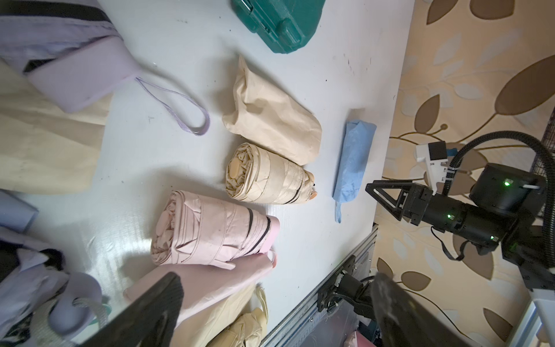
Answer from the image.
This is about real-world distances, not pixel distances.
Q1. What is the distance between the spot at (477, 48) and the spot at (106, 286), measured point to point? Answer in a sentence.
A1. Going straight from the spot at (477, 48) to the spot at (106, 286) covers 85.8 cm.

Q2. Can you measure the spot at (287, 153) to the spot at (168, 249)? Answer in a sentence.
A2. Going straight from the spot at (287, 153) to the spot at (168, 249) covers 16.7 cm.

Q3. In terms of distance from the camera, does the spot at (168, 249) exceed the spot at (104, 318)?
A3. yes

